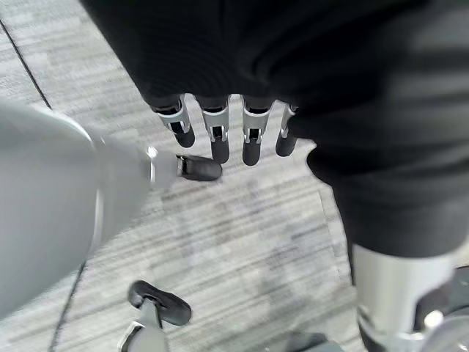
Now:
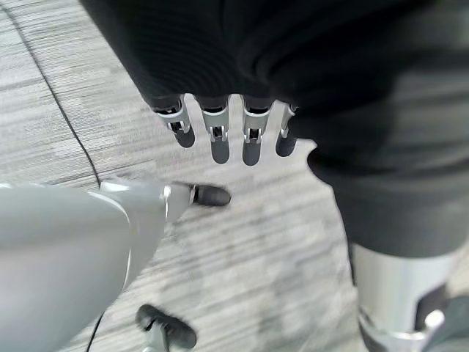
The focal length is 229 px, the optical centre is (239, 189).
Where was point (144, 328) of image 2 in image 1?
[136, 305]
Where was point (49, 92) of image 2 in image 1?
[10, 45]
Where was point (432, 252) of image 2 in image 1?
on the gripper
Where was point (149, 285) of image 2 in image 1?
[140, 261]
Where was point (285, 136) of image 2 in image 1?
on the gripper
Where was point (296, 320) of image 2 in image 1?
[291, 293]
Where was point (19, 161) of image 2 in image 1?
out of view
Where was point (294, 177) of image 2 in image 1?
hidden
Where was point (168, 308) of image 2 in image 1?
[161, 284]
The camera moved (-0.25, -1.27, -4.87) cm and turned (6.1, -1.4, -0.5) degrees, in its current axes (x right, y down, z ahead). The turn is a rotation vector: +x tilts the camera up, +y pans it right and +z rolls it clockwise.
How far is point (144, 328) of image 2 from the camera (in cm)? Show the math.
Same point in image 1: (136, 305)
Lens distortion: small
Without the rotation = (136, 305) rotated by (-6.1, 1.4, 0.5) degrees = (135, 335)
Shift in x = 135 - 144 = -9 px, too small to triangulate
Estimated depth ≈ 60.5 cm
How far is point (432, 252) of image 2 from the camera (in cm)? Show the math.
Same point in image 1: it moves with the camera, so can't triangulate
Estimated depth ≈ 6.1 cm
